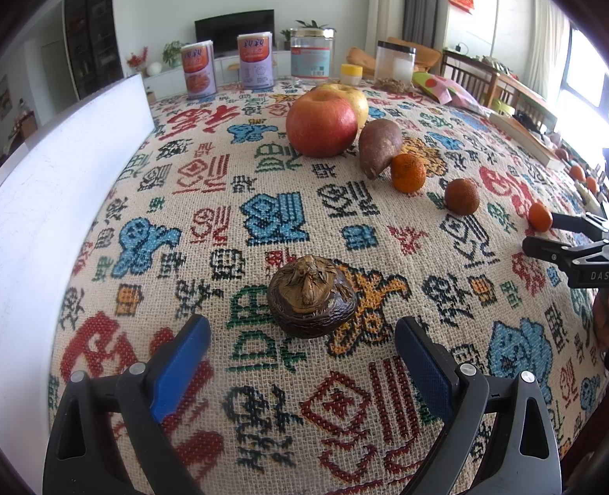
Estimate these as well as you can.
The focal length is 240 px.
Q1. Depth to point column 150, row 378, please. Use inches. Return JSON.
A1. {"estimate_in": 2.3}

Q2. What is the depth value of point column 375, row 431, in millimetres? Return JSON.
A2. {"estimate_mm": 82}

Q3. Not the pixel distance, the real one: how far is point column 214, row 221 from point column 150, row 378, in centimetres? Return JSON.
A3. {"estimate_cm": 12.1}

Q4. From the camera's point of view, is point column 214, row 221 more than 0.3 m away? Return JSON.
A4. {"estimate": false}

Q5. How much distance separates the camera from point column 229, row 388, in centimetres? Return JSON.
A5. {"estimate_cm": 9.5}

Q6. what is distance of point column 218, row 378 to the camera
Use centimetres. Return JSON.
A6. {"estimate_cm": 9.7}

